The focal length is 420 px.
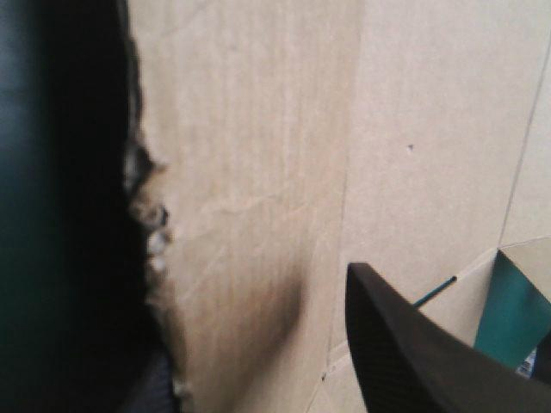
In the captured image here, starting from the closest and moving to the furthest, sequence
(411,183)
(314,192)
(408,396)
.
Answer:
1. (408,396)
2. (314,192)
3. (411,183)

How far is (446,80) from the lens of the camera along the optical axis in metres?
0.164

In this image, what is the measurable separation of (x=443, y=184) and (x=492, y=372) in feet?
0.441

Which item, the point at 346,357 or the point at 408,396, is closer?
the point at 408,396

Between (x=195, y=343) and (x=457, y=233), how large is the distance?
17.0 cm

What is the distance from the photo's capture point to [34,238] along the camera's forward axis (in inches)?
3.25

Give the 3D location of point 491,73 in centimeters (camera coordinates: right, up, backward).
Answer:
(9.5, 4.9, -18.7)

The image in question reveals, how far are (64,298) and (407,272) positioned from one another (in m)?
0.150

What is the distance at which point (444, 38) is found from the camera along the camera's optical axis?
0.155 meters

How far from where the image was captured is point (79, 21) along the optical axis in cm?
7.6

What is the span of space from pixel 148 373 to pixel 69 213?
36mm

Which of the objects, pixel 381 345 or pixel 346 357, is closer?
pixel 381 345

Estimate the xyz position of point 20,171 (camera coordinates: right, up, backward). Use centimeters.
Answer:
(-4.6, 0.3, -7.9)

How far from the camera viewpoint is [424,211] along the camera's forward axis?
18.7cm

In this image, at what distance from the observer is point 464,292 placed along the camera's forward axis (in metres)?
0.253

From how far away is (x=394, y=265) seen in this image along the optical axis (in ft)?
0.606

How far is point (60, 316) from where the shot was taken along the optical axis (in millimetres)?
90

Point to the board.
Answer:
(257,171)
